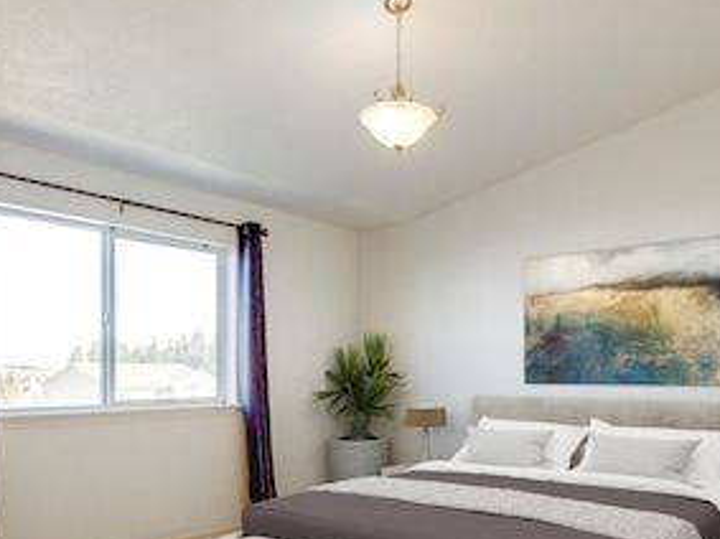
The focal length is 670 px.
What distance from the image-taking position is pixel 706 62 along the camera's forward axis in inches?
167

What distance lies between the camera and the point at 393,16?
11.6ft

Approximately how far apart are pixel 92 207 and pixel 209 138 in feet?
3.17

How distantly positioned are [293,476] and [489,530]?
3208mm

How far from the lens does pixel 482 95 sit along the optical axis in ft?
14.2

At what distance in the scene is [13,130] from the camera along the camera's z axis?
420 centimetres

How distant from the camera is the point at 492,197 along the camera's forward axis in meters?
5.68

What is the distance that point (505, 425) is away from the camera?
15.4ft

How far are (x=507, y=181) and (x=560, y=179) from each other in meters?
0.48

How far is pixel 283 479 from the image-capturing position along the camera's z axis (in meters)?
5.57

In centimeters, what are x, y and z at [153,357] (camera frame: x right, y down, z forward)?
(-151, 68, 501)

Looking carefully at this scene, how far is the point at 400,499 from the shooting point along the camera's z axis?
332 cm

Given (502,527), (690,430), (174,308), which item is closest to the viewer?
(502,527)

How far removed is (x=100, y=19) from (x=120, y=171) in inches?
65.8

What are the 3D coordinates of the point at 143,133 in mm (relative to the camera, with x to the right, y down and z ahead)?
(-1278, -772, 4267)

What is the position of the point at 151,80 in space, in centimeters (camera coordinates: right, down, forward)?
(-108, -95, 377)

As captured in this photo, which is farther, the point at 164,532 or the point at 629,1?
the point at 164,532

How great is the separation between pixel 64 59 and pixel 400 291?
3417 mm

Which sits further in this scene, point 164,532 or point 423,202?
point 423,202

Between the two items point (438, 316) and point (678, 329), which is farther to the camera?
point (438, 316)

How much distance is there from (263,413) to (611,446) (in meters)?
2.67

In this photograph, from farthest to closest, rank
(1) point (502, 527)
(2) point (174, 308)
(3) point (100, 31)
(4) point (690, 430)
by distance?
1. (2) point (174, 308)
2. (4) point (690, 430)
3. (3) point (100, 31)
4. (1) point (502, 527)

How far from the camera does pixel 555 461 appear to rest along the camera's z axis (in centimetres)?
433
